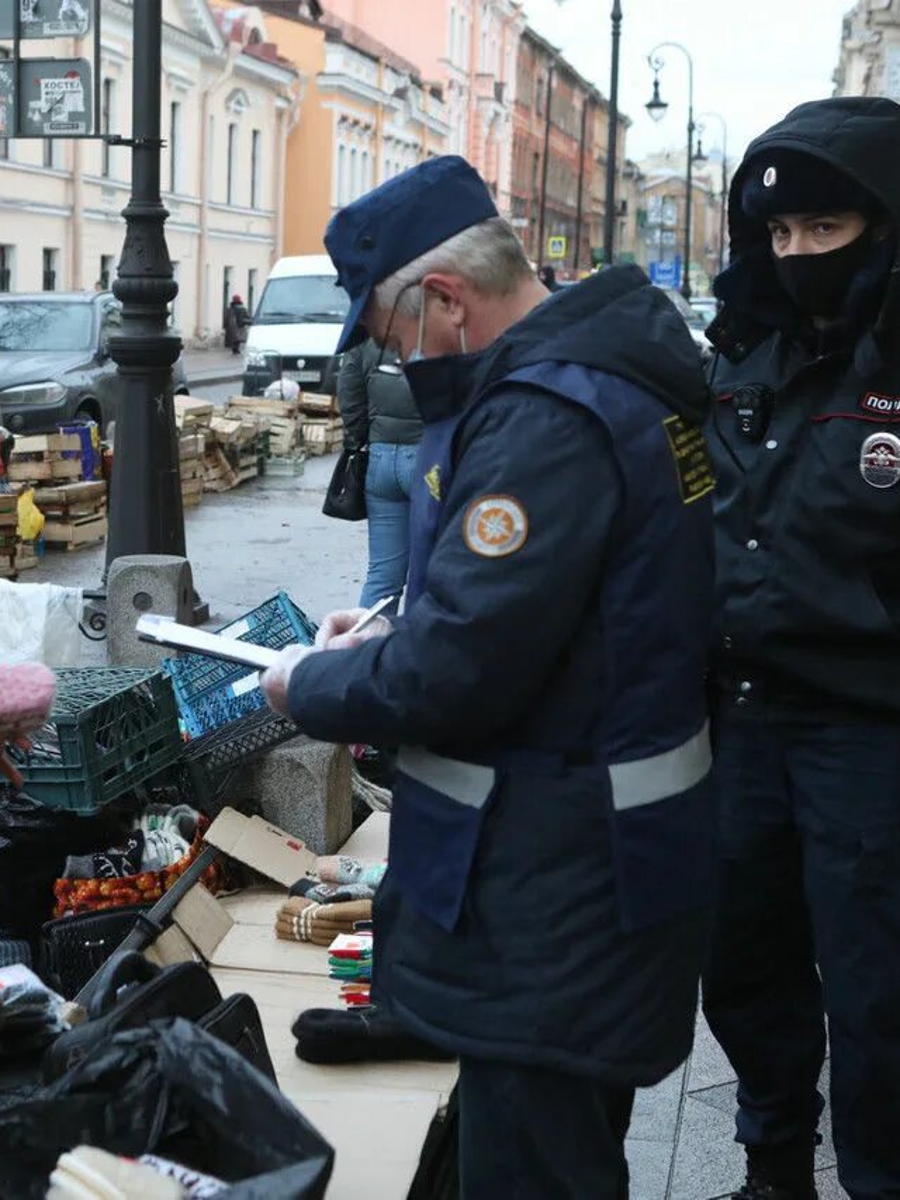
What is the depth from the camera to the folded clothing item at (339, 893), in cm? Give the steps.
Opposite edges: (291, 889), (374, 895)
Real size across the line of sight ≈ 22.0 cm
Apparent size = sqrt((374 - 291)^2 + (895 - 889)^2) = 83 px
Focal length ≈ 1850 px
Depth = focal length * real size / apparent size = 1850 * 22.0 / 83 = 490.4 cm
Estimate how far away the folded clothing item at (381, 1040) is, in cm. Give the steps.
Opposite edges: (297, 1056), (450, 1053)
Real size across the line of sight ≈ 32.4 cm
Apparent size = sqrt((450 - 297)^2 + (1056 - 1053)^2) = 153 px
Depth = focal length * real size / apparent size = 1850 * 32.4 / 153 = 391.8 cm
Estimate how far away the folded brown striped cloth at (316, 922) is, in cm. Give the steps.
Opposite edges: (275, 917), (371, 920)
Real size across the line of sight ≈ 24.2 cm
Apparent size = sqrt((371 - 275)^2 + (920 - 917)^2) = 96 px
Depth = focal length * real size / apparent size = 1850 * 24.2 / 96 = 466.4 cm
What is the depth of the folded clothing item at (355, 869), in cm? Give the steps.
Opposite edges: (315, 865), (383, 876)
Real size across the line of sight ≈ 18.6 cm
Apparent size = sqrt((383 - 315)^2 + (876 - 865)^2) = 69 px
Depth = focal length * real size / apparent size = 1850 * 18.6 / 69 = 498.7 cm
